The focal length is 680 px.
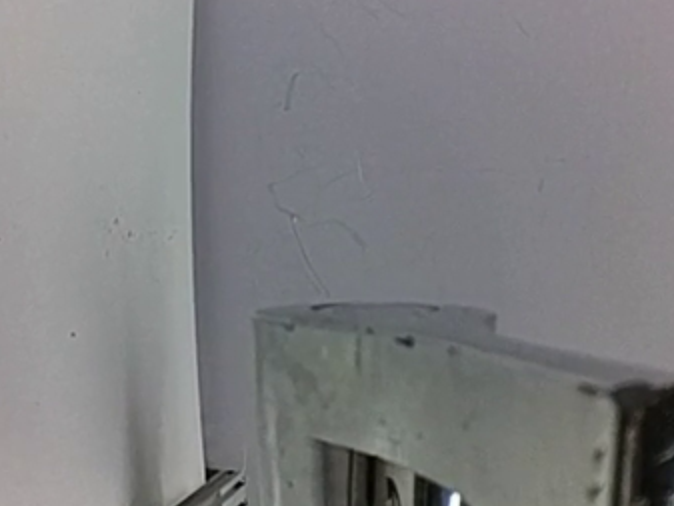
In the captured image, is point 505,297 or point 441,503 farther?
point 505,297

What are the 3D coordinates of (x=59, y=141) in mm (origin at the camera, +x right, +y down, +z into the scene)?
(-225, -87, 515)

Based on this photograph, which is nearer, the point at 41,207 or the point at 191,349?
the point at 41,207

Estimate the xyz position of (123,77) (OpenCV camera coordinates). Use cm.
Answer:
(-20.4, -16.4, 61.0)

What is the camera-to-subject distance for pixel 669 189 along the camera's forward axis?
660 mm

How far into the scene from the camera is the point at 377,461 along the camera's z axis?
0.249 ft

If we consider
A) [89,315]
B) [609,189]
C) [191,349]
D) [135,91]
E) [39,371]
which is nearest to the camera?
[39,371]

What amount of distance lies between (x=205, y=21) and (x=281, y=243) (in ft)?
0.933

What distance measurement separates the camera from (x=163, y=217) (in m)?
0.687

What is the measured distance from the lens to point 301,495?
0.262 ft

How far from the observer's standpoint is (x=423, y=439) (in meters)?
0.065

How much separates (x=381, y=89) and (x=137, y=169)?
0.281 m

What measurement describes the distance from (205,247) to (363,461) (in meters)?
0.724

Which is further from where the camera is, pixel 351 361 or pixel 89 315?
pixel 89 315

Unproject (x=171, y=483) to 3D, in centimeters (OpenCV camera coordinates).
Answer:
(-17.5, 24.2, 67.8)

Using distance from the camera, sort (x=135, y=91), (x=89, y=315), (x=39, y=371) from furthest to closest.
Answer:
(x=135, y=91) > (x=89, y=315) > (x=39, y=371)

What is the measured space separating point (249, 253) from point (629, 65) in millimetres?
473

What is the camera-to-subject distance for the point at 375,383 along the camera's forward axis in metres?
0.072

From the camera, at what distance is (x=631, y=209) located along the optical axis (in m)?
0.672

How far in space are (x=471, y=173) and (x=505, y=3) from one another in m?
0.195

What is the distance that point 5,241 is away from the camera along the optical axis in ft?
1.485

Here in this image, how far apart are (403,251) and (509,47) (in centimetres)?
25.2

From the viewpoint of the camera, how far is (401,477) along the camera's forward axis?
75mm
